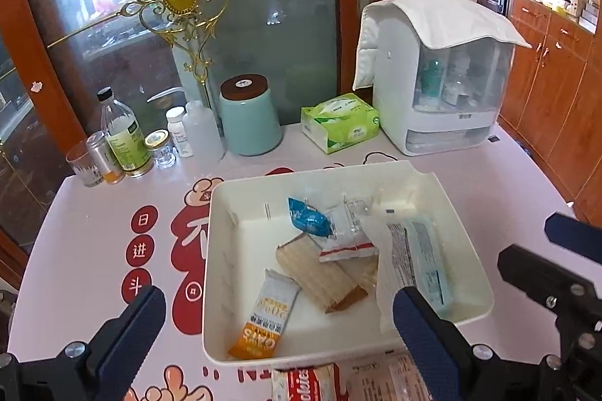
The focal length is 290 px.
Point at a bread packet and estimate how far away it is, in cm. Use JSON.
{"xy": [257, 340], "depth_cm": 30.9}
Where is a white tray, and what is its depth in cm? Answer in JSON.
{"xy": [249, 219], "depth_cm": 44.6}
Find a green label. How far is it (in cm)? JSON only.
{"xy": [128, 144], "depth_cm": 49.7}
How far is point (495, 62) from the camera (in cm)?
36.4
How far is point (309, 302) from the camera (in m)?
0.352
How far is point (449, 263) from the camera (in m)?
0.329
